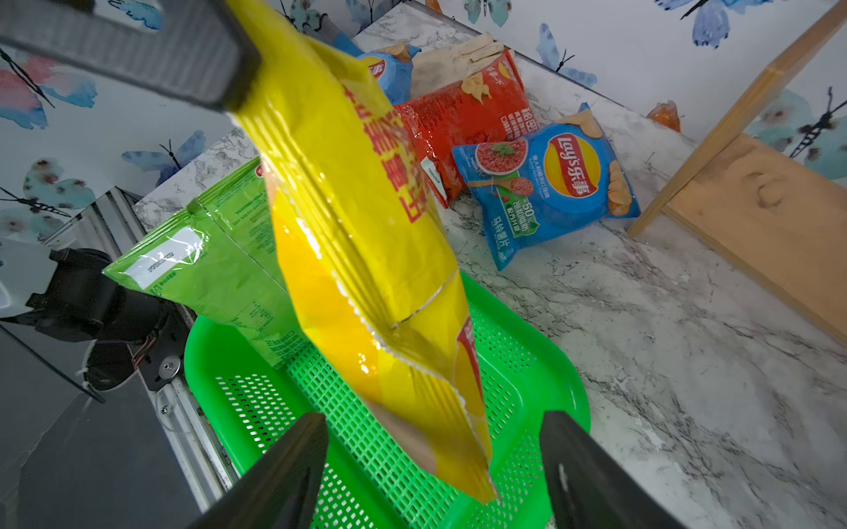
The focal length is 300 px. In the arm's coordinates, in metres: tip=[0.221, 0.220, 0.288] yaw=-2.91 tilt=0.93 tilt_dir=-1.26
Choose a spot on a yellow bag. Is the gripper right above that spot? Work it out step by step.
Yellow bag: pixel (331, 197)
Going straight down, the gripper lands at: (452, 423)
Offset right in the picture ≈ -0.015 m
Offset up in the picture ≈ 0.042 m
Picture right, in the arm's axes = (cos(yaw), sin(yaw)) = (cos(-2.91), sin(-2.91)) = (-0.973, -0.230)
Picture up, in the arm's axes = (-sin(yaw), cos(yaw)) = (0.230, -0.973)
Move = offset right × picture right + offset up × picture up = -0.015 × (-0.973, -0.230) + 0.042 × (0.230, -0.973) = (0.024, -0.037) m
Target = tip + move = (0.221, 0.220) + (0.024, -0.037) = (0.245, 0.183) m
Length of the move = √(0.024² + (-0.037)²) = 0.044 m
Lined up (within 0.02 m)? 0.044 ≥ 0.02, so no
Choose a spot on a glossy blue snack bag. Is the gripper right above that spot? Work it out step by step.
Glossy blue snack bag: pixel (548, 182)
Going straight down, the gripper lands at: (452, 423)
Offset right in the picture ≈ 0.131 m
Offset up in the picture ≈ 0.256 m
Picture right, in the arm's axes = (cos(yaw), sin(yaw)) = (cos(-2.91), sin(-2.91)) = (-0.973, -0.230)
Picture up, in the arm's axes = (-sin(yaw), cos(yaw)) = (0.230, -0.973)
Move = offset right × picture right + offset up × picture up = 0.131 × (-0.973, -0.230) + 0.256 × (0.230, -0.973) = (-0.069, -0.279) m
Target = tip + move = (0.221, 0.220) + (-0.069, -0.279) = (0.152, -0.059) m
Length of the move = √((-0.069)² + (-0.279)²) = 0.287 m
Lined up (within 0.02 m)? 0.287 ≥ 0.02, so no
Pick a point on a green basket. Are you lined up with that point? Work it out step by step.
Green basket: pixel (377, 491)
Going straight down, the gripper lands at: (452, 423)
Offset right in the picture ≈ -0.084 m
Offset up in the picture ≈ -0.063 m
Picture right, in the arm's axes = (cos(yaw), sin(yaw)) = (cos(-2.91), sin(-2.91)) = (-0.973, -0.230)
Picture up, in the arm's axes = (-sin(yaw), cos(yaw)) = (0.230, -0.973)
Move = offset right × picture right + offset up × picture up = -0.084 × (-0.973, -0.230) + (-0.063) × (0.230, -0.973) = (0.067, 0.081) m
Target = tip + move = (0.221, 0.220) + (0.067, 0.081) = (0.288, 0.301) m
Length of the move = √(0.067² + 0.081²) = 0.105 m
Lined up (within 0.02 m)? 0.105 ≥ 0.02, so no
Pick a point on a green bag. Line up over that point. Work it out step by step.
Green bag: pixel (204, 261)
Going straight down, the gripper lands at: (452, 423)
Offset right in the picture ≈ -0.204 m
Offset up in the picture ≈ 0.116 m
Picture right, in the arm's axes = (cos(yaw), sin(yaw)) = (cos(-2.91), sin(-2.91)) = (-0.973, -0.230)
Picture up, in the arm's axes = (-sin(yaw), cos(yaw)) = (0.230, -0.973)
Move = offset right × picture right + offset up × picture up = -0.204 × (-0.973, -0.230) + 0.116 × (0.230, -0.973) = (0.225, -0.066) m
Target = tip + move = (0.221, 0.220) + (0.225, -0.066) = (0.446, 0.154) m
Length of the move = √(0.225² + (-0.066)²) = 0.234 m
Already lined up (within 0.02 m)? 0.234 ≥ 0.02, so no
